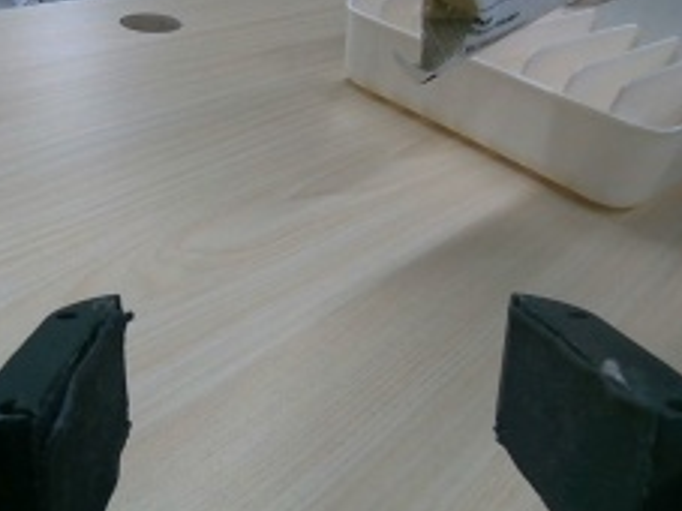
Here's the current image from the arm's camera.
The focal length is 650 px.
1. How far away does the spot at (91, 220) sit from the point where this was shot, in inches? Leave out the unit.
11.3
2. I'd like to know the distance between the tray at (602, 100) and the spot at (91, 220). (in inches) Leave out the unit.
10.8
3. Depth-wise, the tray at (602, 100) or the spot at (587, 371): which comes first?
spot at (587, 371)
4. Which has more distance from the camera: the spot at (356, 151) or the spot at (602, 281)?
spot at (356, 151)
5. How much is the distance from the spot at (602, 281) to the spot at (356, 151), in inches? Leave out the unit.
5.9
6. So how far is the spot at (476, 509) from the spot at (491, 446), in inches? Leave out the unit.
1.1
